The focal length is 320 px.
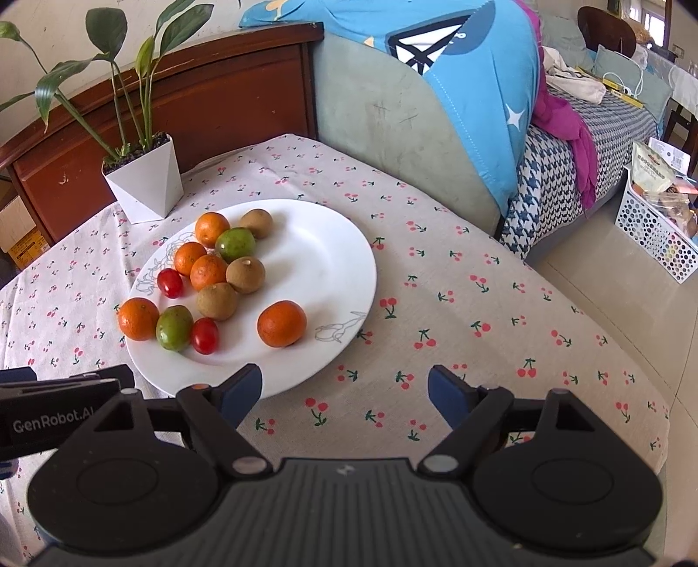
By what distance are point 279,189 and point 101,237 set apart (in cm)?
24.1

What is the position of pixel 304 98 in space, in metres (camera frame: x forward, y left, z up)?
(0.432, 0.061, 0.300)

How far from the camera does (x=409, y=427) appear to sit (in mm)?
175

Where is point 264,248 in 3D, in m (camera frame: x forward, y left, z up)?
(0.272, 0.068, 0.039)

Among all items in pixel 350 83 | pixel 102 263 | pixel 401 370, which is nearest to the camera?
pixel 401 370

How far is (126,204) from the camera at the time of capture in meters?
0.303

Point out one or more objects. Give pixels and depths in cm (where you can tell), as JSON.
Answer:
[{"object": "green fruit", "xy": [173, 327], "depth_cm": 19.5}, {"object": "white plate", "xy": [331, 252], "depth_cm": 25.6}, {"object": "green plant", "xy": [146, 183], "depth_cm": 29.4}, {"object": "tomato", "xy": [203, 334], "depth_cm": 19.8}, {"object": "white basket", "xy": [654, 227]}]

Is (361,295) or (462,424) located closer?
(462,424)

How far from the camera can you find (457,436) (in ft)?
0.216

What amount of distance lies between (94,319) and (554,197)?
647 millimetres

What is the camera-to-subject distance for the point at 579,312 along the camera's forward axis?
214 mm

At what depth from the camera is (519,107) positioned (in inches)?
9.15

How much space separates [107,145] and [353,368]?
0.358 meters

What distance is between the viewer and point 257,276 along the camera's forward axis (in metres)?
0.228

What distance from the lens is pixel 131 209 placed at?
1.020 feet

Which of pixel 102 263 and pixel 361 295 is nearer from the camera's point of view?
pixel 361 295

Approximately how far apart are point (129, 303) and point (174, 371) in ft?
0.193

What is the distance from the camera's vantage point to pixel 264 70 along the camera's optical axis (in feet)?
1.192
